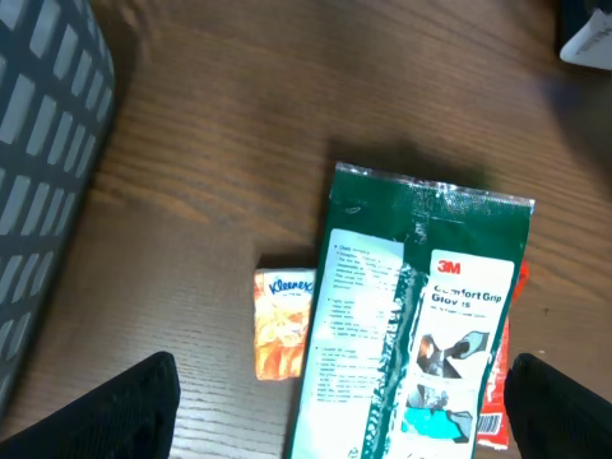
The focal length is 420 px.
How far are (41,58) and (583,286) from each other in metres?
0.41

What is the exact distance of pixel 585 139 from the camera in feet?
1.17

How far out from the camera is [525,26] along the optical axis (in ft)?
1.17

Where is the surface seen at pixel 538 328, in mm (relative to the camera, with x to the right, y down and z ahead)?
(199, 85, 339)

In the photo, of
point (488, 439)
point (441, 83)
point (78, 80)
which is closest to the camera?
point (78, 80)

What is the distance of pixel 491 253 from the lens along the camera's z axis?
27.6 cm

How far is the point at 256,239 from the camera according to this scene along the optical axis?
0.31 meters

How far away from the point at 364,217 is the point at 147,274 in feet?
0.52

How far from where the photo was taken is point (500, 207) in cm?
27.8

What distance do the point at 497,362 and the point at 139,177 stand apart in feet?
0.96

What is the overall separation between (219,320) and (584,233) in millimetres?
320

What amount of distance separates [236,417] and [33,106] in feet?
0.77

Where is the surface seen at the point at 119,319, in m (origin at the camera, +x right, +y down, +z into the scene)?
(-0.130, 0.063, 0.299)

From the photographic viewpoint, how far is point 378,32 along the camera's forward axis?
33.7 centimetres

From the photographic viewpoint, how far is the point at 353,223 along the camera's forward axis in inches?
10.99

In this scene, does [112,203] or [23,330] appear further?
[112,203]

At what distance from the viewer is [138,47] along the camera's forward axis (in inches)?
12.35

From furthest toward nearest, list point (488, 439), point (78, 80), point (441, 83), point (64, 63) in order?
point (441, 83)
point (488, 439)
point (78, 80)
point (64, 63)

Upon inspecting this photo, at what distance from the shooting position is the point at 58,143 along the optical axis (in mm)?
210

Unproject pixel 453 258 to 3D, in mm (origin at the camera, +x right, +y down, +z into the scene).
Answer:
(101, 20, 276)

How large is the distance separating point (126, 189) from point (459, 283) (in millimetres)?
243

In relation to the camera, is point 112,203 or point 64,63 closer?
point 64,63

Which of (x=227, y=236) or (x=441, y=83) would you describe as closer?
(x=227, y=236)
